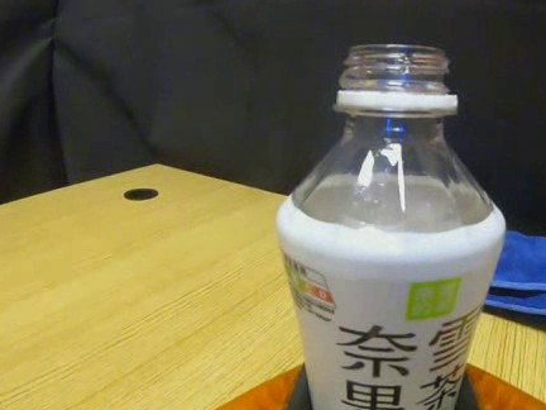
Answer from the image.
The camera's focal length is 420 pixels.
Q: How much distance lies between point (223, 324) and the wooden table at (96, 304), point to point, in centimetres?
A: approx 10.2 centimetres
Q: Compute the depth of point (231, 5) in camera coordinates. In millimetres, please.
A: About 449 millimetres.
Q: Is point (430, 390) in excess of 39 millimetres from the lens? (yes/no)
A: Yes
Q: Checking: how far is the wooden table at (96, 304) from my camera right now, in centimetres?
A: Maybe 27.2 centimetres.
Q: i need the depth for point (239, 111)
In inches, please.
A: I'd estimate 19.8 inches.
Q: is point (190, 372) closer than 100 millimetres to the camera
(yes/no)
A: No
